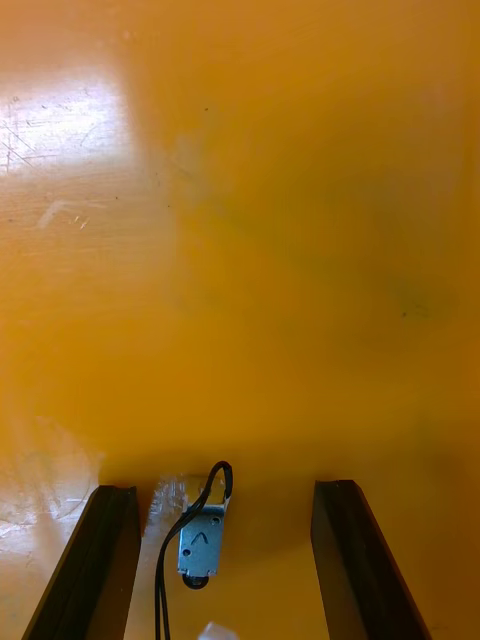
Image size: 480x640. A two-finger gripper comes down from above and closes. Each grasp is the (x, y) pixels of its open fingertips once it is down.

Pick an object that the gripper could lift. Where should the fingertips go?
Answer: [[134, 516], [261, 536]]

